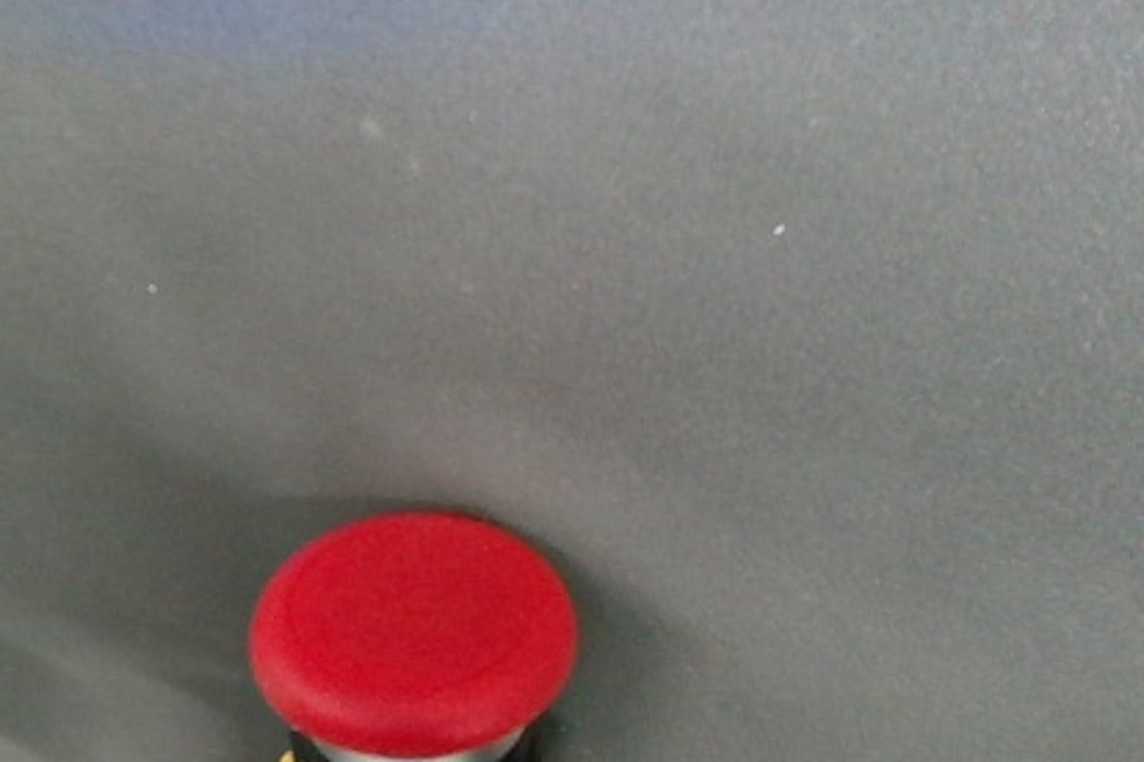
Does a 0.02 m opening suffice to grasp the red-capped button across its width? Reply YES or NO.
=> NO
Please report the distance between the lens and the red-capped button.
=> Around 0.124 m
